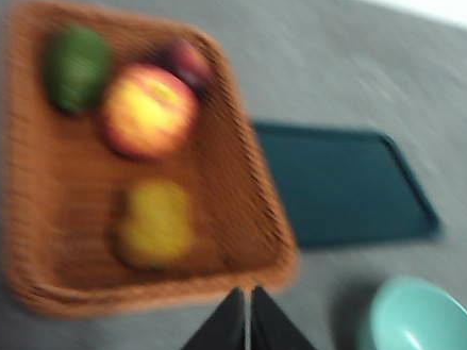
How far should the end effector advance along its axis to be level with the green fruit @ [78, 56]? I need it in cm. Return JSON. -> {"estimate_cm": 29.6}
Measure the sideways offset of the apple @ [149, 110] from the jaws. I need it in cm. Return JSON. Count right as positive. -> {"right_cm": -7.8}
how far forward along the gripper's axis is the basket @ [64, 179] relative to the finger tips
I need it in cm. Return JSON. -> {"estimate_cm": 25.1}
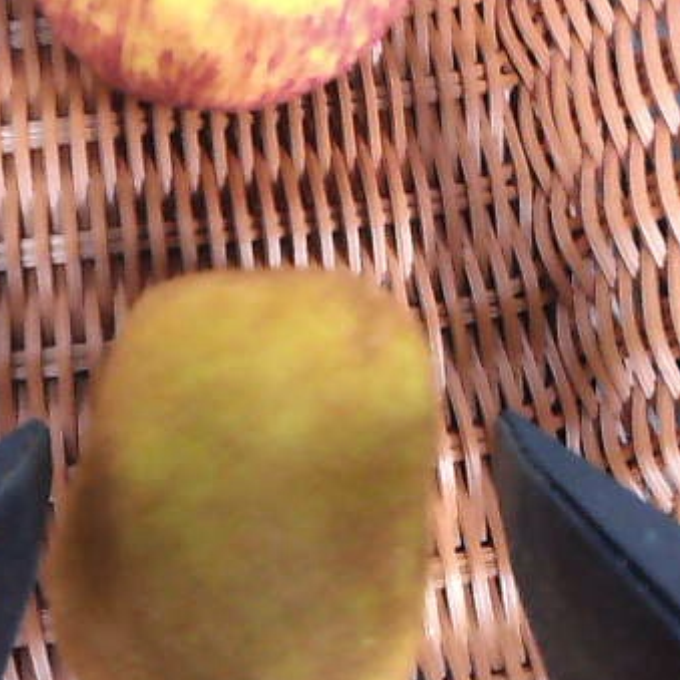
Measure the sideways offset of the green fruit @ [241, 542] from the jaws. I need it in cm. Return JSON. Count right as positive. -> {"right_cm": -0.5}
